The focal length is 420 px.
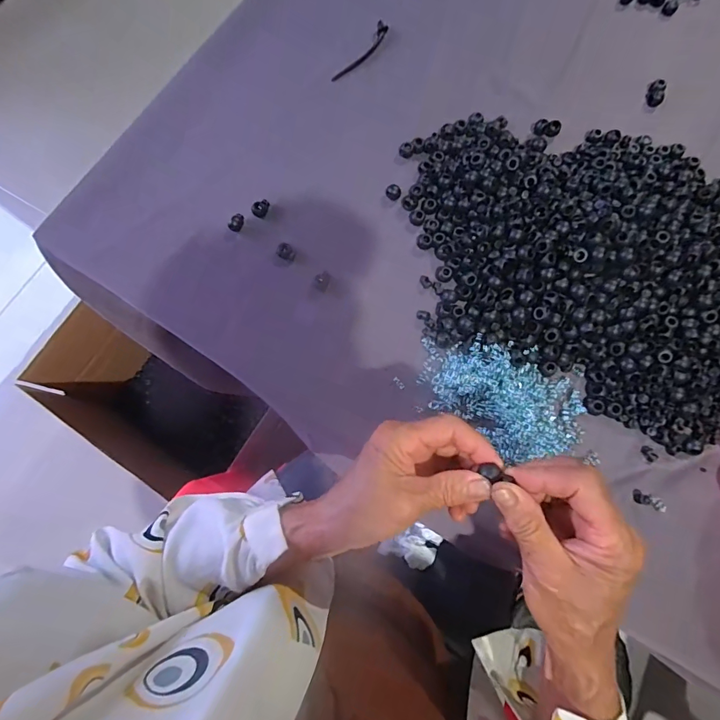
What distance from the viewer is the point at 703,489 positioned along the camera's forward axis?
1.250ft

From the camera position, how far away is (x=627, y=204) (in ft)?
1.307

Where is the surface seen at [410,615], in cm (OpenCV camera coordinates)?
(4.5, 22.9, 37.6)

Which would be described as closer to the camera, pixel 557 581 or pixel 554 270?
pixel 557 581

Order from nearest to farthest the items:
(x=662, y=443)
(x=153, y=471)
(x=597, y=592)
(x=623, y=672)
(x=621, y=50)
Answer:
(x=597, y=592) → (x=662, y=443) → (x=621, y=50) → (x=153, y=471) → (x=623, y=672)

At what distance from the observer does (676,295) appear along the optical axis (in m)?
0.394

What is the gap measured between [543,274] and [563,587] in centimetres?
26.4

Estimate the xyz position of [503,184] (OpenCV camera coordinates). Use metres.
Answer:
(0.144, -0.176, 0.422)

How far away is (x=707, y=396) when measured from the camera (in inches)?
15.25

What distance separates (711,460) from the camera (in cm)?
38.6

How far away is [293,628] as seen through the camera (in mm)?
257

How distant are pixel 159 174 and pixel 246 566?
1.301 ft

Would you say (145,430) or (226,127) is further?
(145,430)

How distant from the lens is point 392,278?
0.424 meters

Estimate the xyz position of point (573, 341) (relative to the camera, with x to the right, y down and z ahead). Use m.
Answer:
(0.201, -0.017, 0.395)

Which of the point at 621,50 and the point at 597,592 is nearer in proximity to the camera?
the point at 597,592

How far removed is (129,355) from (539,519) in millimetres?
824

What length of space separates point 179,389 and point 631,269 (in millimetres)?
763

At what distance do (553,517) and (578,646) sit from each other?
6.9 centimetres

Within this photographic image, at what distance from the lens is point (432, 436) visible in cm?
26.4

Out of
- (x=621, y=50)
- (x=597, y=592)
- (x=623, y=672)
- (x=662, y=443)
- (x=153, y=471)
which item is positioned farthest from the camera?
(x=623, y=672)

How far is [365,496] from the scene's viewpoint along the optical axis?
0.837 ft

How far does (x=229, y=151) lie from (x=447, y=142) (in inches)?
9.61
